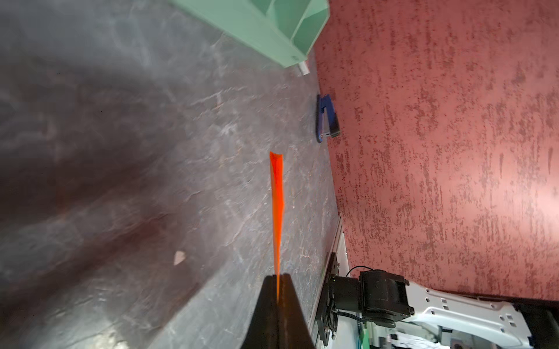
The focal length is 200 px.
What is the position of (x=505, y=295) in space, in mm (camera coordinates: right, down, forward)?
(691, 347, 593)

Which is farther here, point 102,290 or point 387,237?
point 387,237

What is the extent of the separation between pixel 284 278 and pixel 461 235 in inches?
30.52

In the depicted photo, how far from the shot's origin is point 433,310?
36.0 centimetres

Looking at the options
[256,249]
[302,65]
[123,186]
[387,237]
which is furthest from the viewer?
[387,237]

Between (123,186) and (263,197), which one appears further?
(263,197)

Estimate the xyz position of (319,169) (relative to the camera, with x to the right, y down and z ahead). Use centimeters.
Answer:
(11.4, -0.8, 52.9)

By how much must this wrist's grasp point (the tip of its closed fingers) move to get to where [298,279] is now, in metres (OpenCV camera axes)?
(0.035, 0.111, 0.223)

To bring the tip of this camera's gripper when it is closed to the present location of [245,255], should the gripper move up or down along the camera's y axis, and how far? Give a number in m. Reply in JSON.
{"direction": "down", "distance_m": 0.029}

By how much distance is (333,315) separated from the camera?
41.6 centimetres

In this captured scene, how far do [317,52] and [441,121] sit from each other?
417mm

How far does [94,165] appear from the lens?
9.9 cm

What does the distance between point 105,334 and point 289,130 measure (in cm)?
31.6

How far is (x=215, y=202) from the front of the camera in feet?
0.56

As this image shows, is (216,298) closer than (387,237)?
Yes

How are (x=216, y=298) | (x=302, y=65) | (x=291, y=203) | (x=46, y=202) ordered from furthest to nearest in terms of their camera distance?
1. (x=302, y=65)
2. (x=291, y=203)
3. (x=216, y=298)
4. (x=46, y=202)

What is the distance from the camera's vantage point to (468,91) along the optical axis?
20.54 inches

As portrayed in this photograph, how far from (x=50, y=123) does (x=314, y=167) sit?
43.5cm

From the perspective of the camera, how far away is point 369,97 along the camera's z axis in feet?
2.02

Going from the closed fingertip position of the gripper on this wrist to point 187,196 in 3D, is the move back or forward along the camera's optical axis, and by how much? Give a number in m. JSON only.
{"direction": "forward", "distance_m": 0.052}

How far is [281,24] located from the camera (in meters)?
0.28

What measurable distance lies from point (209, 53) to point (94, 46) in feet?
0.32

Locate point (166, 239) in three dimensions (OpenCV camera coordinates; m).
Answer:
(-0.073, 0.041, 0.129)

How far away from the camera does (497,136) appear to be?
520mm

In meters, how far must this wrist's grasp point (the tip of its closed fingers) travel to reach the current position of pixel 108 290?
0.09

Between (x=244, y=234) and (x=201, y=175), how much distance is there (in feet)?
0.25

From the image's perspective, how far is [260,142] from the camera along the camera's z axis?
10.01 inches
